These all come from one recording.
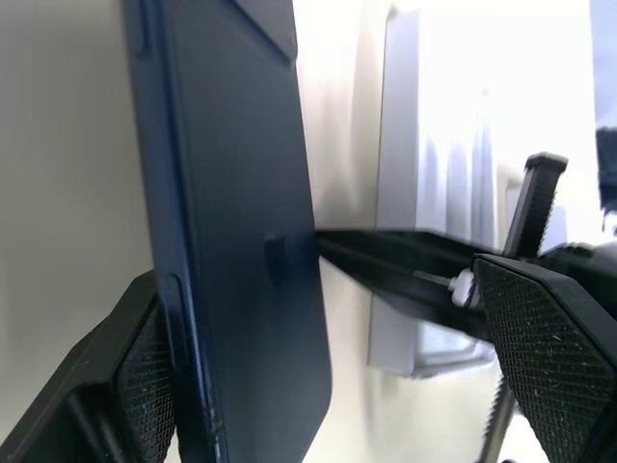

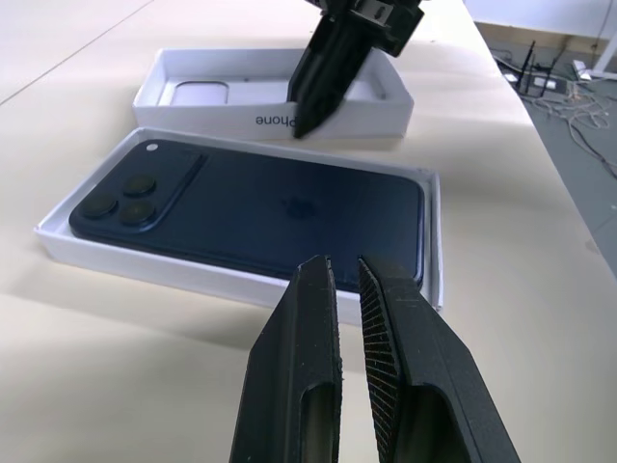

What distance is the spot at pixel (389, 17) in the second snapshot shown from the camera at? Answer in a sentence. It's about 19.8 centimetres away.
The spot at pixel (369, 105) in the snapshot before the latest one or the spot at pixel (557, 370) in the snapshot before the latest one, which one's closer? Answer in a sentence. It looks like the spot at pixel (557, 370) in the snapshot before the latest one is nearer.
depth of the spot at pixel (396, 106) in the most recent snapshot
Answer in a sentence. It's 25.4 centimetres away.
